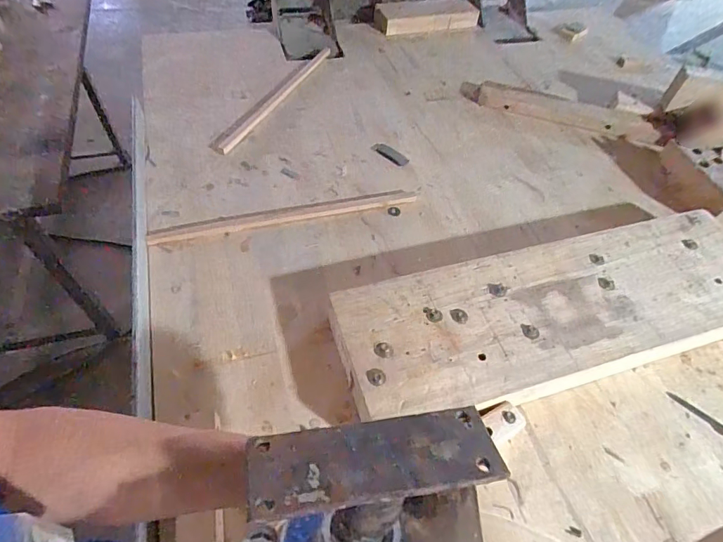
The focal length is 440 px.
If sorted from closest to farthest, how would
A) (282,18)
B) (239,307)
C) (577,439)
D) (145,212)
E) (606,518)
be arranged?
1. (606,518)
2. (577,439)
3. (239,307)
4. (145,212)
5. (282,18)

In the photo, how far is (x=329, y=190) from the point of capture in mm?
701

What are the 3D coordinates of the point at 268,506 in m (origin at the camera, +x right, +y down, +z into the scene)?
(-0.040, 0.100, 0.185)

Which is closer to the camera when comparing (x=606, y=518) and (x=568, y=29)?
(x=606, y=518)

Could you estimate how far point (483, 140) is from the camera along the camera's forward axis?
81.2 centimetres

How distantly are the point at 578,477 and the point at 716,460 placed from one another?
167 millimetres

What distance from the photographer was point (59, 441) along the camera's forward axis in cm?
31.5

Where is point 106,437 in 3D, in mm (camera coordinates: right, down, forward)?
(-191, 124, 326)

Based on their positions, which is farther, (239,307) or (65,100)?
(65,100)

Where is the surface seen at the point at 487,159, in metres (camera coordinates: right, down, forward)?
(0.226, -0.200, 0.782)

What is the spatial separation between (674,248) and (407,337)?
423mm

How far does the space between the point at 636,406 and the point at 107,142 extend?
237.0 cm

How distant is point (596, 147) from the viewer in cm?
82.2

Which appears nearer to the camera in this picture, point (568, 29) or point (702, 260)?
point (702, 260)

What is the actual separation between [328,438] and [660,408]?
49.6 cm

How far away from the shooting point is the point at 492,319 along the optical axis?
0.518 metres

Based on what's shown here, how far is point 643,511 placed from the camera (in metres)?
0.458

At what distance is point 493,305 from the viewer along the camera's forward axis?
0.530 meters

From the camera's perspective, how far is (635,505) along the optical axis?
461 millimetres

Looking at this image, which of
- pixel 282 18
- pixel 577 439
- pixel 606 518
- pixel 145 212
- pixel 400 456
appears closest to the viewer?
pixel 400 456

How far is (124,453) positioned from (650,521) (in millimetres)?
509

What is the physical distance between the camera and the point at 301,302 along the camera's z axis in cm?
58.0

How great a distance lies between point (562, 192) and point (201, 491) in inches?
27.00
